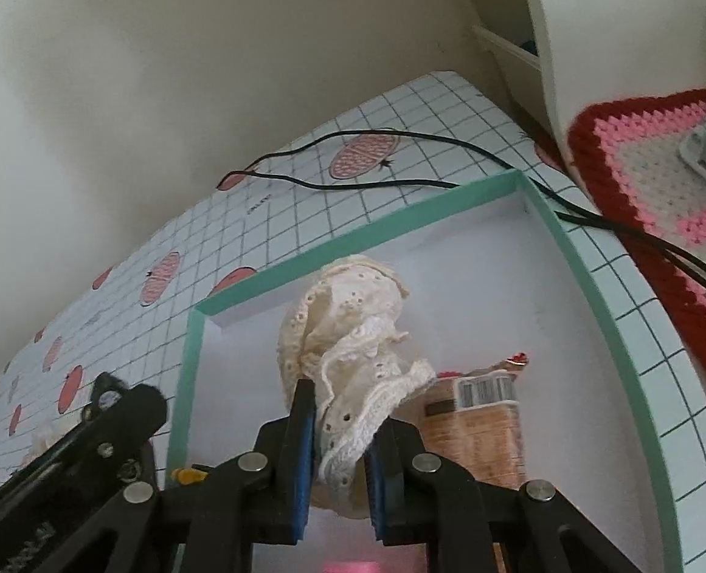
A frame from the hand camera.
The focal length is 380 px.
How far is the spot at (630, 309) from me, looking through this camera?
Answer: about 14.0 cm
Find the brown barcoded packet. Give the pixel, then the depth in centimeters. (Use unknown if it's out of view.)
Answer: (474, 423), 12.5 cm
